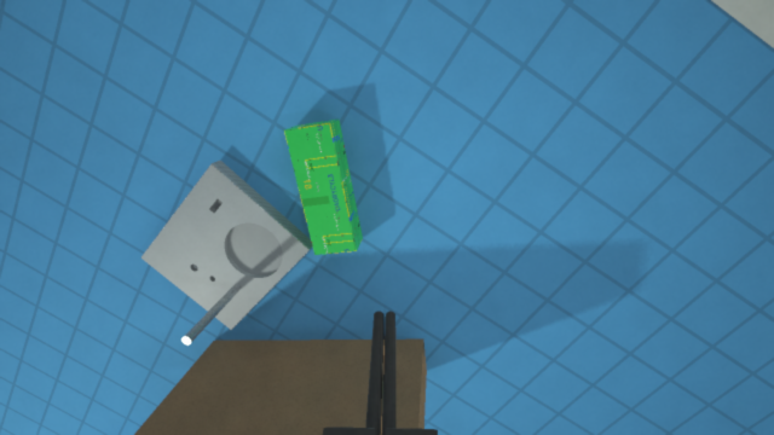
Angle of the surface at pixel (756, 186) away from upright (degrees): 90 deg
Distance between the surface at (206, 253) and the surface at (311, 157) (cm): 12.4cm
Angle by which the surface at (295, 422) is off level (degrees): 90 deg
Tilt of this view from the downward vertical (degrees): 22 deg
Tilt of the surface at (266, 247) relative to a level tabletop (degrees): 0 deg
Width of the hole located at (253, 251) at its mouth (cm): 4.7cm
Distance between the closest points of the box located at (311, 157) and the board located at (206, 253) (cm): 0.8cm
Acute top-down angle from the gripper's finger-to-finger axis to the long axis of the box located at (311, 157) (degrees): 80 deg
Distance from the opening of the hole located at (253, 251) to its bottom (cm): 0.4cm
